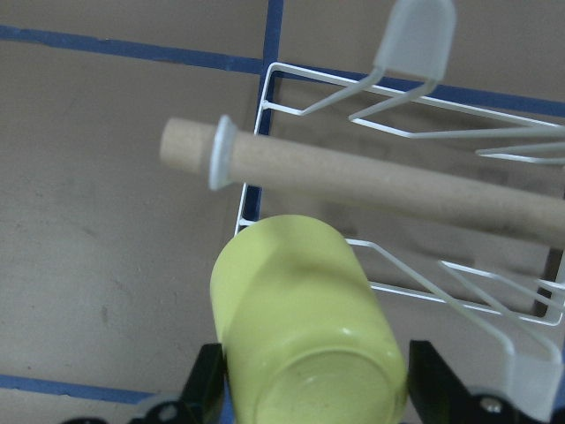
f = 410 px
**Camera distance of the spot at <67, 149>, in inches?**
10.8 inches

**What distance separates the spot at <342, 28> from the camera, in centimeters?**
26.9 centimeters

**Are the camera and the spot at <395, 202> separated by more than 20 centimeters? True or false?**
false

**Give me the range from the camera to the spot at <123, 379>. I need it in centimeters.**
28.9 centimeters

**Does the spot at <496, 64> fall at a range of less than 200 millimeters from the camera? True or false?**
false

